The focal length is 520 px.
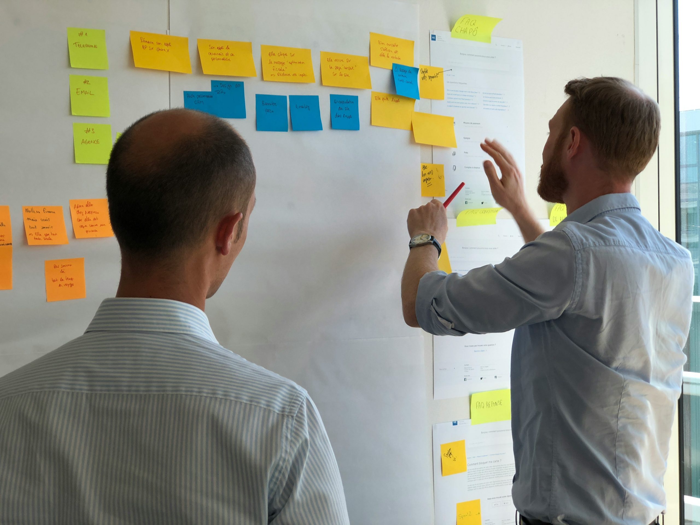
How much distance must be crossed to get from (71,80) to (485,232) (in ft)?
3.81

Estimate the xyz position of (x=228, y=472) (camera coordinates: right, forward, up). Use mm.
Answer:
(-143, 611, -247)

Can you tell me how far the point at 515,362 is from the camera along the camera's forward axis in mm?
1213

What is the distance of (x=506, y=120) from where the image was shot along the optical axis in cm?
160

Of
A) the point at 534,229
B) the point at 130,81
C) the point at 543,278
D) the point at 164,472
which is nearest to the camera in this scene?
the point at 164,472

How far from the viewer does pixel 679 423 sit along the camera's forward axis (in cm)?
187

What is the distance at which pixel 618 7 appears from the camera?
1770mm

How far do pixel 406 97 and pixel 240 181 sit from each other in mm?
836

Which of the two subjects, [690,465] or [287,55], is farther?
[690,465]

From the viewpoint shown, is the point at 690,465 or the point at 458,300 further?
the point at 690,465

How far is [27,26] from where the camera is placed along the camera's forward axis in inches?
44.1

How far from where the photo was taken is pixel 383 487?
1.41 m

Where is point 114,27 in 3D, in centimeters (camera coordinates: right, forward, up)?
(-54, 119, 54)

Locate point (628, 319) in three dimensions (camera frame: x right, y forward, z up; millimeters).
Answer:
(558, 1041, -114)

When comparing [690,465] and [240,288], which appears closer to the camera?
[240,288]

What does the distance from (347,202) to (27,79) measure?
0.78m

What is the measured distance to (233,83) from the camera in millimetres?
1287

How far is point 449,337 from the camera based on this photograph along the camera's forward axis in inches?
60.1

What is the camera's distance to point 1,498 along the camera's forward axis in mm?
598

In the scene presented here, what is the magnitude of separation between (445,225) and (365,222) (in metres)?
0.21

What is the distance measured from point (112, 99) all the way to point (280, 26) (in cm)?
45

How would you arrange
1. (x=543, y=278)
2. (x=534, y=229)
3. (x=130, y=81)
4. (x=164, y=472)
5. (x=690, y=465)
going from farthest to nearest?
(x=690, y=465), (x=534, y=229), (x=130, y=81), (x=543, y=278), (x=164, y=472)

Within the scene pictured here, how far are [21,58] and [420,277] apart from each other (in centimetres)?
100
